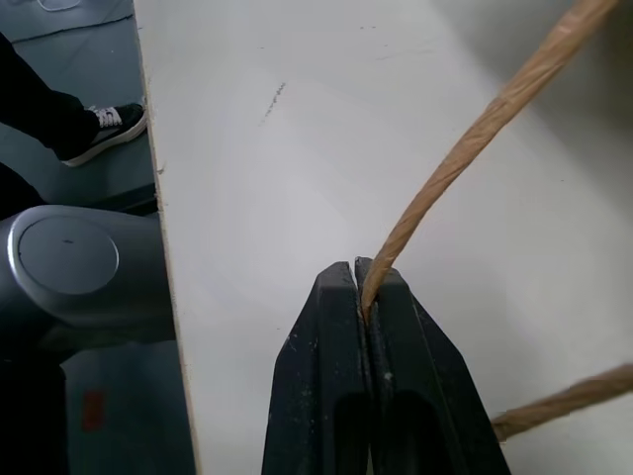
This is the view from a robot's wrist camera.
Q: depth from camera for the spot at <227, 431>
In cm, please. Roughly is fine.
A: From where the picture was taken, the spot at <227, 431> is about 10 cm away.
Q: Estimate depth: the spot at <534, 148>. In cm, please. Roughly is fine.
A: The distance between the camera and the spot at <534, 148> comes out to 12 cm.
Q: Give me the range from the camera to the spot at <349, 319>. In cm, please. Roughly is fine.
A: The spot at <349, 319> is at a depth of 7 cm.
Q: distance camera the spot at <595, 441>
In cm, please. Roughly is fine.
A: The spot at <595, 441> sits 8 cm from the camera.
